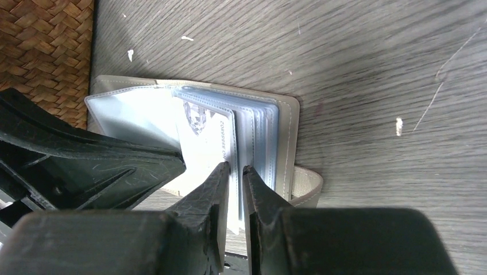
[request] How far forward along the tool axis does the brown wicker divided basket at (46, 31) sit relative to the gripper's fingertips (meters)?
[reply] 0.087 meters along the approach axis.
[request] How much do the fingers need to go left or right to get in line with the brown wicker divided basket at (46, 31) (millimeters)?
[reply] It comes to 133 millimeters to the left.
